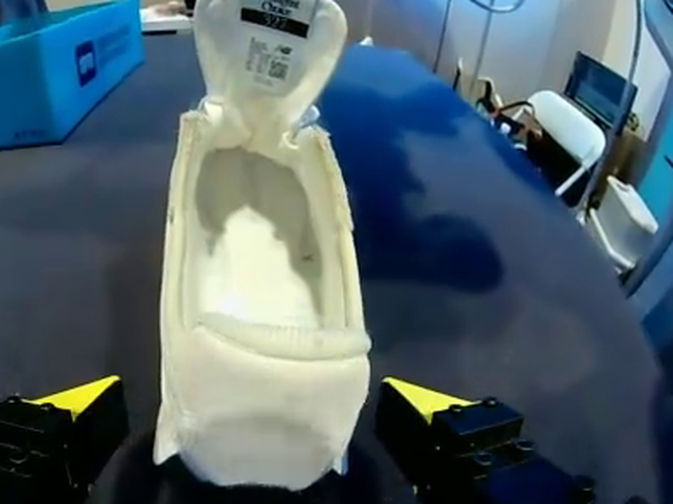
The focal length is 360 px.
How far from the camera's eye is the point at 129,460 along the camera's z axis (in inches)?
5.11

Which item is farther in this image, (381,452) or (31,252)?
(31,252)

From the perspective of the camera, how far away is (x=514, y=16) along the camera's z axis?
1699 mm

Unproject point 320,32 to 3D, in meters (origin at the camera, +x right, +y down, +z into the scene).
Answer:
(-0.002, -0.103, 0.147)

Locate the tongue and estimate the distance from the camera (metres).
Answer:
(271, 38), 0.154 metres

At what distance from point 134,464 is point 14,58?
1.306 feet

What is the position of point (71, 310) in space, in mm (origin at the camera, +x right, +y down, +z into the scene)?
(-162, 38, 177)

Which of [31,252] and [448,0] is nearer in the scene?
[31,252]

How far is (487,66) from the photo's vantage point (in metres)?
1.945

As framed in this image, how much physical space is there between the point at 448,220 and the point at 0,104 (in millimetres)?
502

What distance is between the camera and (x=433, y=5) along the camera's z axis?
68.14 inches

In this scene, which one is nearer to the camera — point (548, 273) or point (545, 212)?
point (548, 273)

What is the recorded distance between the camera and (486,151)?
0.474 m

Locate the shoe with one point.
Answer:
(268,259)

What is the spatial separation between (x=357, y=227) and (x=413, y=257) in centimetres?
5.1

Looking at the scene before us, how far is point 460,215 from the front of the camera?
0.335m

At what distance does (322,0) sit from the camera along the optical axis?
0.136m

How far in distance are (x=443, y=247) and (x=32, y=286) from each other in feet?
1.044

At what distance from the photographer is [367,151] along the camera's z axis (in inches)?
15.34
